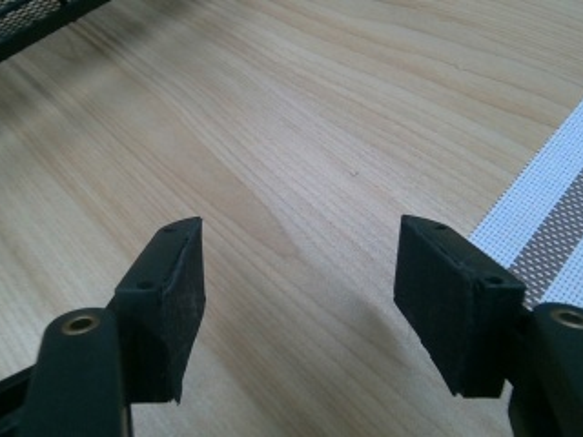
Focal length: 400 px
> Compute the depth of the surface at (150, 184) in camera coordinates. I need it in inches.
Its depth is about 5.4in.
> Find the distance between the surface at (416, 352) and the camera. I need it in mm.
Depth: 110mm.
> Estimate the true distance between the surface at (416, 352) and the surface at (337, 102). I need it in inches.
It's about 3.8in.
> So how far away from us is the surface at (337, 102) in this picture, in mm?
About 158mm from the camera.
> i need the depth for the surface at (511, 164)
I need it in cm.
14.3cm from the camera.
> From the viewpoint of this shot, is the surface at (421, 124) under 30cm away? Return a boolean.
True
